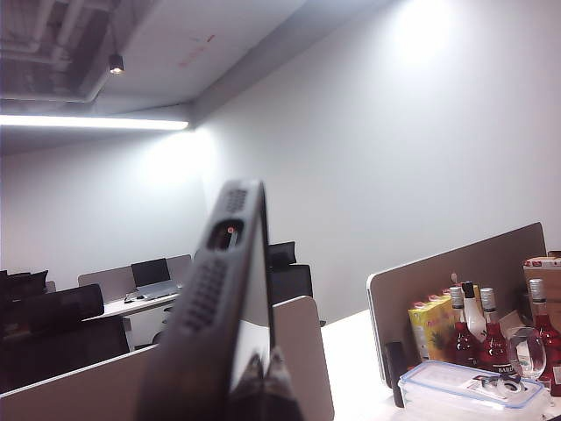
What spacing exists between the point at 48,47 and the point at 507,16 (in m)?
3.44

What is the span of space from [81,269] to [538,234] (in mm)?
4367

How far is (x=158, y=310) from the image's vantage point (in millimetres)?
4348

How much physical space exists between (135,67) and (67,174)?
4.960ft

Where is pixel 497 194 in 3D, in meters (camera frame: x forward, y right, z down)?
(2.228, 1.166, -0.095)

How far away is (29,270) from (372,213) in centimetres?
362.4

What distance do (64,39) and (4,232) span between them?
212.9 centimetres

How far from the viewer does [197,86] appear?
15.150 feet

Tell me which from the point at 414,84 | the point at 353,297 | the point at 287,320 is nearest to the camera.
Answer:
the point at 287,320

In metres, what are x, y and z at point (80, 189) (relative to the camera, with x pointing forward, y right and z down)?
(4.533, -2.354, -0.254)

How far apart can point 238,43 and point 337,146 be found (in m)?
1.51

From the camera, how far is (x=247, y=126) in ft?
13.73

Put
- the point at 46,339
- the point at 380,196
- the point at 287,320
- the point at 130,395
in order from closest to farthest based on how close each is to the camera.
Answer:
the point at 130,395 → the point at 287,320 → the point at 46,339 → the point at 380,196

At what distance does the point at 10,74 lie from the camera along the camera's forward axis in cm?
361.1

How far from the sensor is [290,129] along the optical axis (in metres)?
3.62

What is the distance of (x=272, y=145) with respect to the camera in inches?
152.51

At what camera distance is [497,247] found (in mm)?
1541

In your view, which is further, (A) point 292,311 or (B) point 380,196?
(B) point 380,196

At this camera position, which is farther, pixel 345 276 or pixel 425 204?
pixel 345 276

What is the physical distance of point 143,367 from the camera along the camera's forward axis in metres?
0.73

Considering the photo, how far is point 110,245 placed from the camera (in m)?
4.62

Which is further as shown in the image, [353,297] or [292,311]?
[353,297]

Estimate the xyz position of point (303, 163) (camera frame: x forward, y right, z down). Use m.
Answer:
(3.527, 0.140, -0.425)
